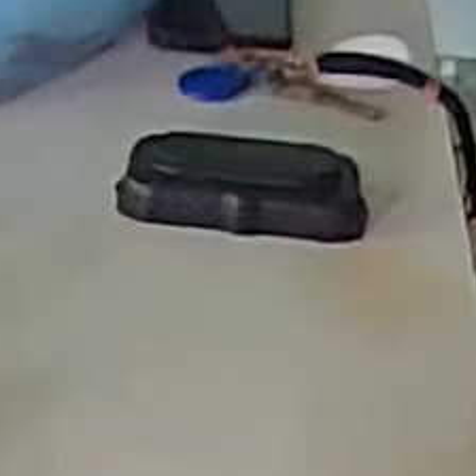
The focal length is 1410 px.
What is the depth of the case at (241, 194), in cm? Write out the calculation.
Edges: (117, 181), (367, 207)
True size ≈ 11.4 cm
Apparent size = √((367 − 117)² + (207 − 181)²) = 251 px
Depth = focal length × true size ÷ apparent size = 1410 × 11.4 ÷ 251 = 64.0 cm
